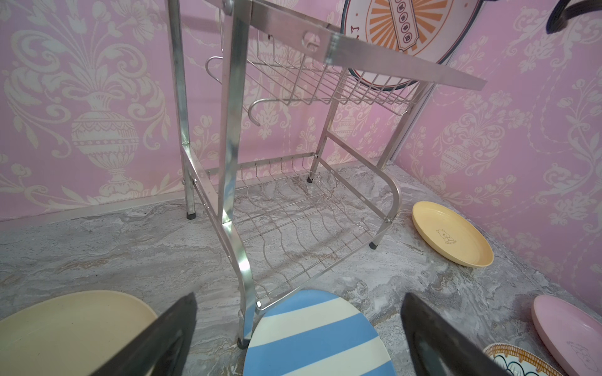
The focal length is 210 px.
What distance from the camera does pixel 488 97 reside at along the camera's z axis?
25.01 inches

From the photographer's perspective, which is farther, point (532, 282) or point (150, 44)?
point (532, 282)

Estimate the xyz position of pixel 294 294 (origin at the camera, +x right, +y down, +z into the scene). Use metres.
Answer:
(-0.007, 0.160, 0.327)

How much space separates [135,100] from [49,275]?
25.4 cm

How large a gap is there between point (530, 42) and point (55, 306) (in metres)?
1.05

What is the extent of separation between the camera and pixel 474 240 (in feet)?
1.83

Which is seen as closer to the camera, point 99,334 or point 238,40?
point 238,40

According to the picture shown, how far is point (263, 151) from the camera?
0.53 meters

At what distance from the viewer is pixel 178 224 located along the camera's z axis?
0.39 metres

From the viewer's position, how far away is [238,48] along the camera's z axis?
134 mm

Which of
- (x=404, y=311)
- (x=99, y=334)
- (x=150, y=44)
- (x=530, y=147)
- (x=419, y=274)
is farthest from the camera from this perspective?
(x=530, y=147)

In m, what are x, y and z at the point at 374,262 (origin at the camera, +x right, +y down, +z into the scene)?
(0.158, 0.152, 0.437)

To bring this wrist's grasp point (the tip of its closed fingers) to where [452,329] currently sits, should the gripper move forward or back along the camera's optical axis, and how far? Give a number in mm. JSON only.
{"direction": "back", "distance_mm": 23}

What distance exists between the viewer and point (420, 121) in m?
0.80

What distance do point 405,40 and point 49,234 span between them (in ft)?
1.91

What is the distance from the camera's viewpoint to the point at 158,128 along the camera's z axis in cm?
37.4

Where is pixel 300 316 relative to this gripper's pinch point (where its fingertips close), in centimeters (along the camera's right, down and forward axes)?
(0.3, 13.4, 22.0)

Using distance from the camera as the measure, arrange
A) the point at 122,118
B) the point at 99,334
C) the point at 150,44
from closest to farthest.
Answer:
the point at 99,334, the point at 150,44, the point at 122,118

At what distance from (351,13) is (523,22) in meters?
0.59

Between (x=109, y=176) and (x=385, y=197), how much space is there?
0.65m

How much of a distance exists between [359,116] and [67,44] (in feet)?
2.05

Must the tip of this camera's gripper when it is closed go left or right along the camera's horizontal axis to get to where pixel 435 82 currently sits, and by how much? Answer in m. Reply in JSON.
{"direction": "right", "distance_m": 0.113}

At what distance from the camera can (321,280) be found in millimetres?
375

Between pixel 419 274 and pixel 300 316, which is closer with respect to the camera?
pixel 300 316

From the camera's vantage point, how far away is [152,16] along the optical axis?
0.29m

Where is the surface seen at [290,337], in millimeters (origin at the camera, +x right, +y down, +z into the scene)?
(-12, 199, 292)

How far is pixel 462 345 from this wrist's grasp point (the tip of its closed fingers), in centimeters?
5.9
